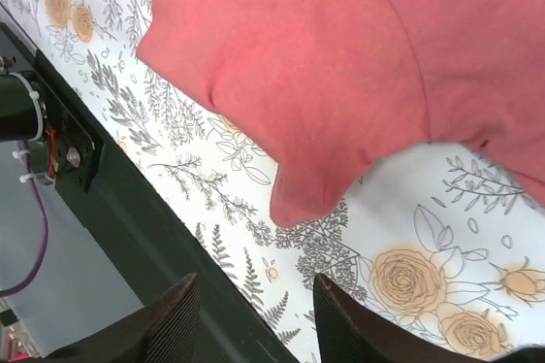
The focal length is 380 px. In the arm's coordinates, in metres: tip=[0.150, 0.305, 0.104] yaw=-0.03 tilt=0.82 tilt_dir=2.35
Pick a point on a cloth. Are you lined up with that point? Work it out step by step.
Cloth: pixel (337, 82)
Going straight down, the gripper lands at: (354, 224)
Offset right in the image ≈ -0.006 m
Offset up in the image ≈ 0.074 m
Image right, in the arm's axes = (cos(yaw), sin(yaw)) = (cos(-0.03), sin(-0.03)) = (1.000, -0.030)
Image up, in the arm's axes = (-sin(yaw), cos(yaw)) = (0.030, 1.000)
Move = offset right · image right + offset up · image up = -0.006 · (1.000, -0.030) + 0.074 · (0.030, 1.000) = (-0.004, 0.074) m
Target = tip + move = (0.150, 0.305) + (-0.004, 0.074) = (0.146, 0.379) m
Distance to move = √((-0.004)² + 0.074²) = 0.074 m
Lined up (within 0.02 m)? 0.074 ≥ 0.02, so no
